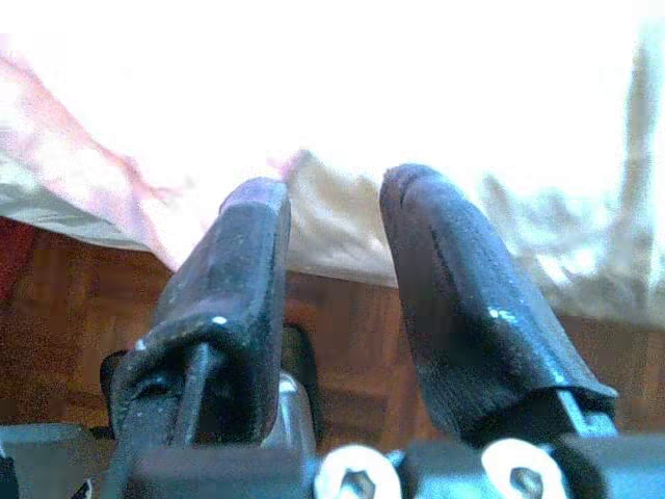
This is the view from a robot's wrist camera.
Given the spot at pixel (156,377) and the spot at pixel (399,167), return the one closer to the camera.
The spot at pixel (156,377)
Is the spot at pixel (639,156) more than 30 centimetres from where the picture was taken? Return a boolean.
False
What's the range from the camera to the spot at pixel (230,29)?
Around 21.7 centimetres
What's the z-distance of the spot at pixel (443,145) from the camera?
Around 23.1 centimetres
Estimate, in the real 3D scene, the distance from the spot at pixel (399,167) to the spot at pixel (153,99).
Around 17.9 centimetres
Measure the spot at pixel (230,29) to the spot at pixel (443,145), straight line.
Around 13.0 centimetres
